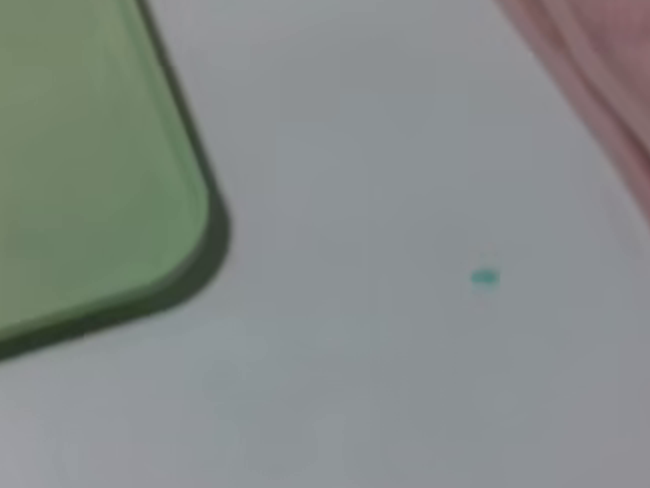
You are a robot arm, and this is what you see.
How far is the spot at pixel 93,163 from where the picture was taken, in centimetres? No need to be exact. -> 41
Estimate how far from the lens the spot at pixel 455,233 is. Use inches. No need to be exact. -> 15
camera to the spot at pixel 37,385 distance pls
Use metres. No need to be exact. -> 0.37
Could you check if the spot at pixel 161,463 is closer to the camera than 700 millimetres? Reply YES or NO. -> YES
